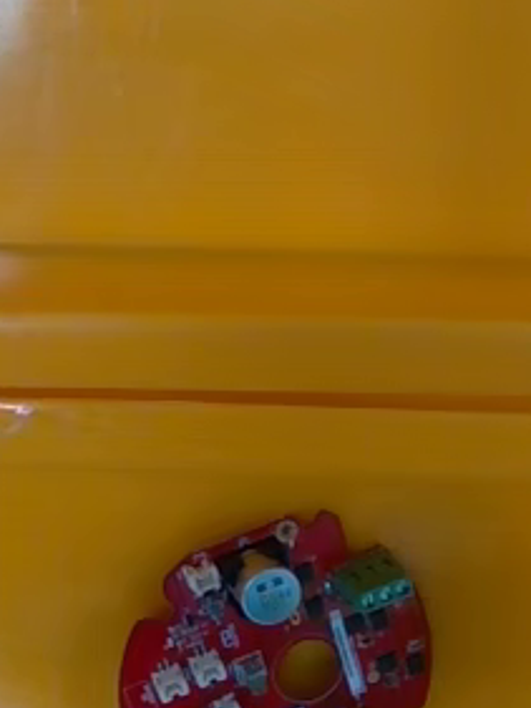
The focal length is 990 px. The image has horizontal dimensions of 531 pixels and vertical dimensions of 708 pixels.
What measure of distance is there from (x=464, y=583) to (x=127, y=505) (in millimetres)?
99

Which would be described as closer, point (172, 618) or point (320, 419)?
point (320, 419)

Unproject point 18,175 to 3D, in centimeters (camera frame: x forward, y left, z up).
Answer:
(24.1, 6.0, 4.4)

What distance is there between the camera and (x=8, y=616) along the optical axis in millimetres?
264

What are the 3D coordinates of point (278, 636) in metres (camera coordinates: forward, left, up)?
(0.270, -0.003, -0.078)

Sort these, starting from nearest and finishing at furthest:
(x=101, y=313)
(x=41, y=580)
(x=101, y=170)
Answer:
1. (x=101, y=313)
2. (x=101, y=170)
3. (x=41, y=580)

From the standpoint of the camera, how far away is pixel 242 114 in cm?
24.7

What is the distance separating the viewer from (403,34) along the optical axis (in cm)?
24.9

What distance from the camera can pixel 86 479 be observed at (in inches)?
10.24

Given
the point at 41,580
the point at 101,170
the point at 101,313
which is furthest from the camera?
the point at 41,580

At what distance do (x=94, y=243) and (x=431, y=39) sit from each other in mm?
95

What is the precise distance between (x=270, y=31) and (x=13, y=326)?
0.104 m

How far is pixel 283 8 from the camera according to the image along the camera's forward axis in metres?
0.243

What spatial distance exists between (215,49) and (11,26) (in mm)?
49

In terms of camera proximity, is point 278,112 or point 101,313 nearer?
point 101,313

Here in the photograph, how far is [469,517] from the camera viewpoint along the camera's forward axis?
28.1 centimetres

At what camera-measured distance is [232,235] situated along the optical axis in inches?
9.95

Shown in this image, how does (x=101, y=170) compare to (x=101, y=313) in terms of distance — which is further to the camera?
(x=101, y=170)

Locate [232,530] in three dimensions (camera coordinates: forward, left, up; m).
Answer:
(0.270, 0.009, -0.048)

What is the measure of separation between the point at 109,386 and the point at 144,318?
0.049ft

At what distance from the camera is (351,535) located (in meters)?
0.276

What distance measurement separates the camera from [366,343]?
0.197 meters

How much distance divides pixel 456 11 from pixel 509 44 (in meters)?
0.015
